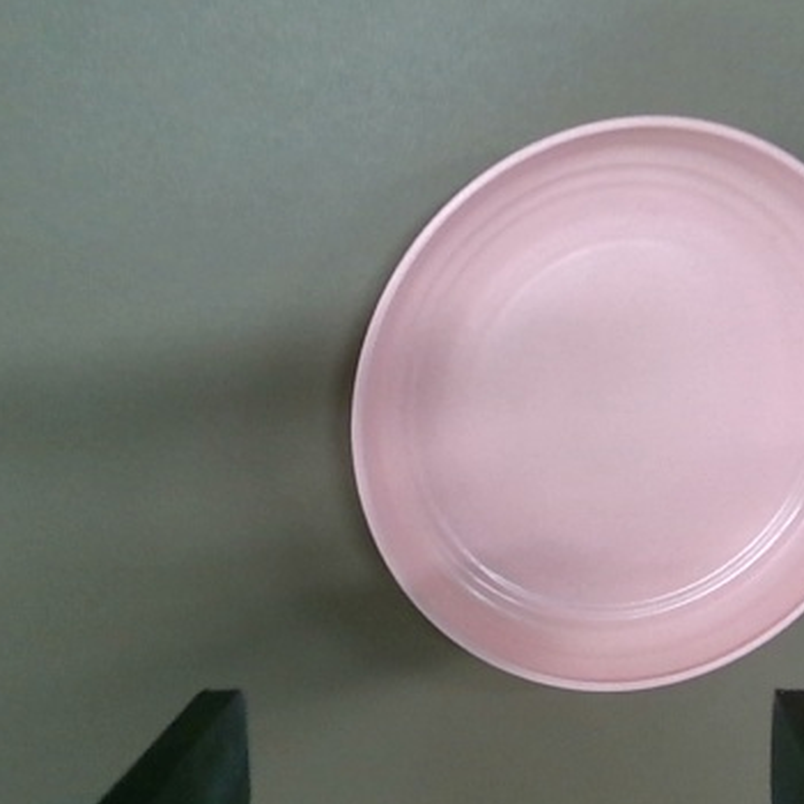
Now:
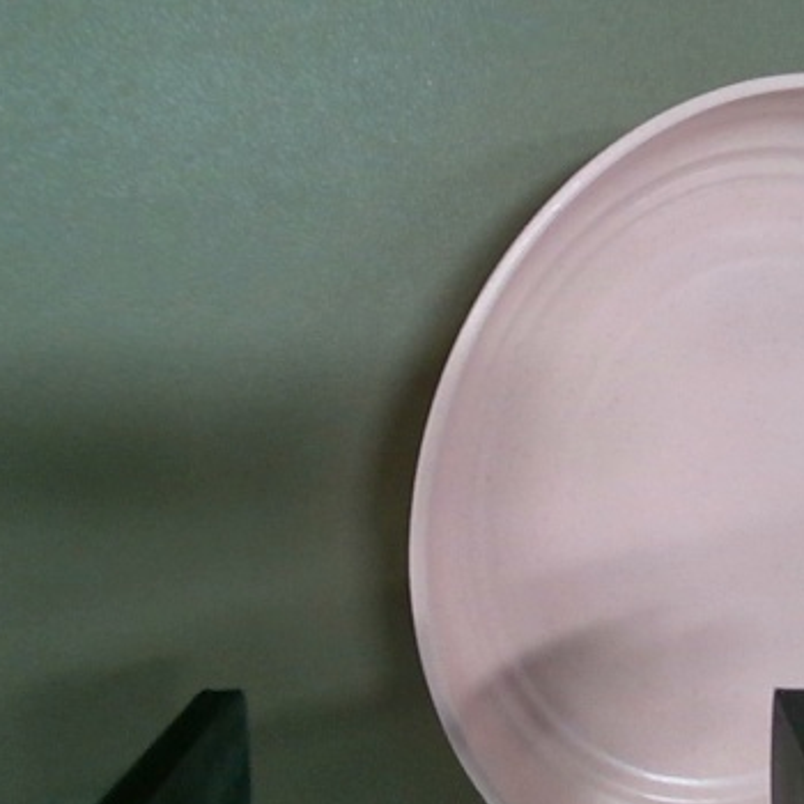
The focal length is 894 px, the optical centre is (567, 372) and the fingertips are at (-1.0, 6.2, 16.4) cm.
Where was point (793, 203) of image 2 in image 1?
[647, 201]
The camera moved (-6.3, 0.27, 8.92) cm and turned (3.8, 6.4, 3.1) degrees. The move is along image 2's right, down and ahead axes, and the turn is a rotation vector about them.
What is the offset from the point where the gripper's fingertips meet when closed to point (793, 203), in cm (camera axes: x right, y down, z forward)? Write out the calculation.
In image 1: (647, 201)
Lens distortion: small
Without the rotation = (647, 201) rotated by (-3.8, -6.4, -3.1) degrees = (539, 261)
Parallax in x = 539 - 793 = -254 px
Pixels from centre = 539 - 567 = -28 px
Depth = (focal length × move right - pixels from centre × move ahead) / parallax = (894 × (-6.3) - (-28) × 8.92) / (-254) = (-5632.2 - (-249.76)) / (-254) = -5382.44 / (-254) = 21.2 cm
Right of the camera = (x - centre x) × depth / focal length = (793 - 567) × 21.2 / 894 = 5.4 cm
Down from the camera = (y - centre y) × depth / focal length = (203 - 372) × 21.2 / 894 = -4.0 cm
From the fingertips = (right, down, depth) - fingertips = (5.4, -4.0, 21.2) - (-1.0, 6.2, 16.4) = (6.4, -10.2, 4.8) cm
Between the fingers? no
